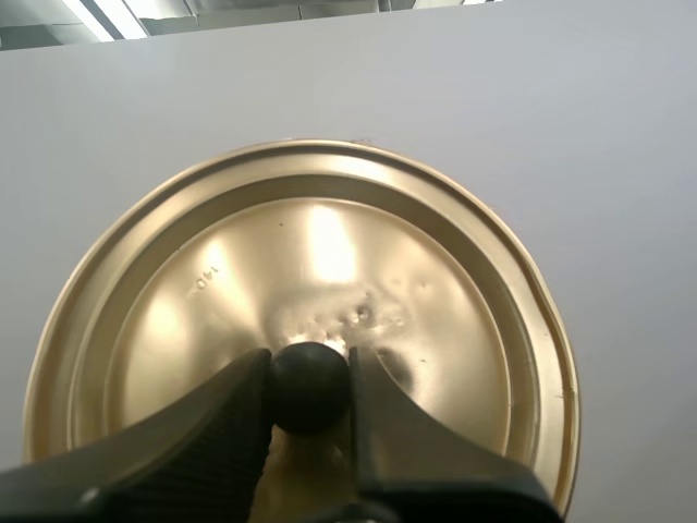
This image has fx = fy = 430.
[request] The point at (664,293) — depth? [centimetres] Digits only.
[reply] 41.4
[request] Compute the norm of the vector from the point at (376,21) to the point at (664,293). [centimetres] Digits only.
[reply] 37.8
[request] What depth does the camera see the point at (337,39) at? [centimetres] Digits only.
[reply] 36.6
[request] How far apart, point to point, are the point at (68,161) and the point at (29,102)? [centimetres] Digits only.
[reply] 5.5
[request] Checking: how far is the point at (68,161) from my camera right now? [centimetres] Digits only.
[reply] 35.3
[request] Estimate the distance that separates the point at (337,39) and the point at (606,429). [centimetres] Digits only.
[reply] 45.2
